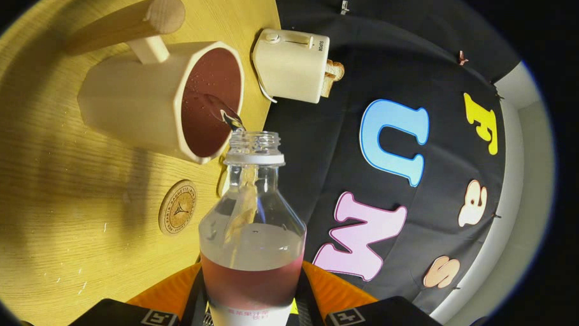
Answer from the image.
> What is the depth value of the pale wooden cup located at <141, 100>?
6.1 cm
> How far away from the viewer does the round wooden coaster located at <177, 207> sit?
22.7 cm
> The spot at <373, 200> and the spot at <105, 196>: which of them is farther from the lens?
the spot at <373, 200>
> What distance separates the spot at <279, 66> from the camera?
38.1 cm
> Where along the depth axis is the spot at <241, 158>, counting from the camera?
9.5 cm
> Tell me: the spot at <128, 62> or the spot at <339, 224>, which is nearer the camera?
the spot at <128, 62>
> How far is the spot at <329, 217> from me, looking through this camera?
67.6 cm
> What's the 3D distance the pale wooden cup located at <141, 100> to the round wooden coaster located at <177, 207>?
20.7 cm
